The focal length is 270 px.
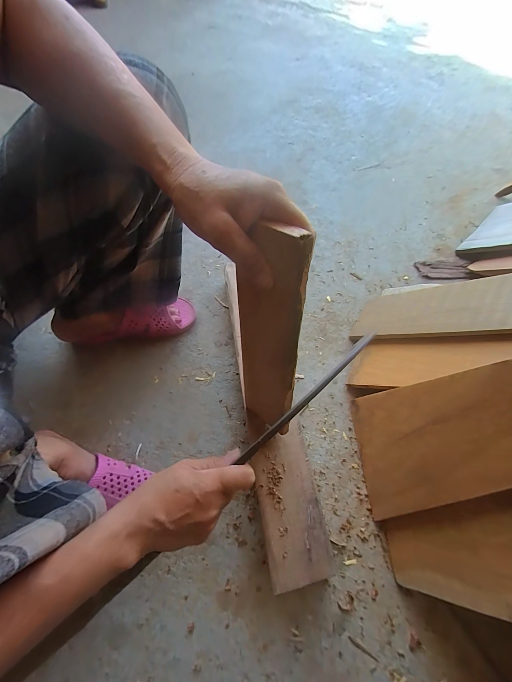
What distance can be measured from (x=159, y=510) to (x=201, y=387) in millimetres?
289

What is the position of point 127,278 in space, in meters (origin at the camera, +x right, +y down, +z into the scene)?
(-0.204, -0.099, 0.432)

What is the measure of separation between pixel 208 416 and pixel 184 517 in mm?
258

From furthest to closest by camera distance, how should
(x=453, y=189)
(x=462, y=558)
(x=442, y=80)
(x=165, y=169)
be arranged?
(x=442, y=80)
(x=453, y=189)
(x=462, y=558)
(x=165, y=169)

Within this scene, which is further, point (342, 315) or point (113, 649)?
point (342, 315)

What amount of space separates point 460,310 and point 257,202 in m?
0.415

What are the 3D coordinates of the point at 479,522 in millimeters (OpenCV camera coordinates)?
(260, 211, 317)

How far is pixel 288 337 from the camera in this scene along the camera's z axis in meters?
0.263

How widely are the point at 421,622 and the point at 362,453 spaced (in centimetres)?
23.2

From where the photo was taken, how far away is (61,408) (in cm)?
49.7

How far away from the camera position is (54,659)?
359 millimetres

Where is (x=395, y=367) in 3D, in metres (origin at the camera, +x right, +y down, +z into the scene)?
(0.246, 0.047, 0.479)

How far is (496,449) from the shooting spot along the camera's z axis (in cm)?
29.5

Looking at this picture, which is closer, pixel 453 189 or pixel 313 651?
pixel 313 651

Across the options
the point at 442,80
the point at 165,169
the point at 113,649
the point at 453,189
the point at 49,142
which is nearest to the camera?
the point at 165,169

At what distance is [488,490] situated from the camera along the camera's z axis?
0.977 feet

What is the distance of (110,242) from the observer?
1.169 feet

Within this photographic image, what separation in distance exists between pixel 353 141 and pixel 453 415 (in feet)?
3.141

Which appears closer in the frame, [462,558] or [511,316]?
[462,558]

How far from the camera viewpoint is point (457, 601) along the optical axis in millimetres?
322

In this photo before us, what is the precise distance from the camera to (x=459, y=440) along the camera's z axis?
0.329m

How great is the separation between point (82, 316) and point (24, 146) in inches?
9.92

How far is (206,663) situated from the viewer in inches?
14.37
